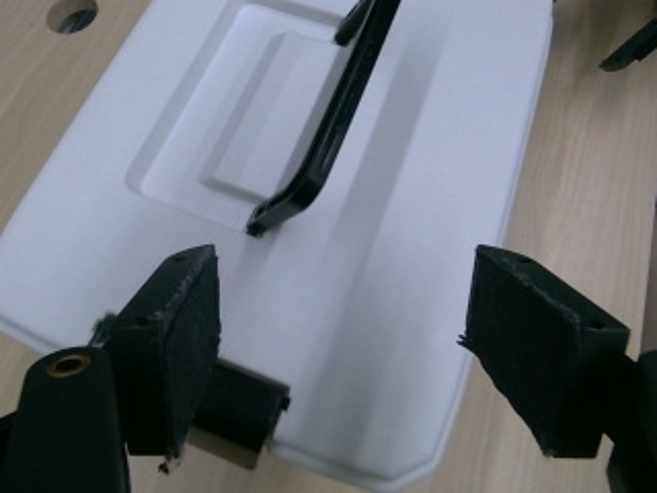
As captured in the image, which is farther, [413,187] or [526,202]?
[526,202]

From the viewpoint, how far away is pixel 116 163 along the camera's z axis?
0.586ft

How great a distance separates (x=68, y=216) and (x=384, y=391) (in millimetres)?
137

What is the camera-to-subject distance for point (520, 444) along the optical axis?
0.273 m

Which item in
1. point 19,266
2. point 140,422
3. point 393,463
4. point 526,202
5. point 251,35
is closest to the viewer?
point 140,422

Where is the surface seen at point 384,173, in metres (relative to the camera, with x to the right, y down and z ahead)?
(0.022, -0.029, 0.177)

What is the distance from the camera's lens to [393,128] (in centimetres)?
18.5

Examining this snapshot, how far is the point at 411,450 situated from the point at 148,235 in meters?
0.120

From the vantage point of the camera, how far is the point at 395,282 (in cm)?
15.9

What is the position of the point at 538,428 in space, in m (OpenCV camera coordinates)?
(0.037, 0.032, 0.079)

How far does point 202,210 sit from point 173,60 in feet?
0.246

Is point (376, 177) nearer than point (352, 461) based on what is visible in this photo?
No

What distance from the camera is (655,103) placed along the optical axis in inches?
13.93

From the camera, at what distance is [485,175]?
0.176 m

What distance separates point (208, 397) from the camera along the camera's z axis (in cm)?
14.5

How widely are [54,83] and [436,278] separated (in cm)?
39.4

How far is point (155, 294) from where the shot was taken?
77mm

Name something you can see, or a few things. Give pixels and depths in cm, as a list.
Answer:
- black side latch [233, 411]: 14.3 cm
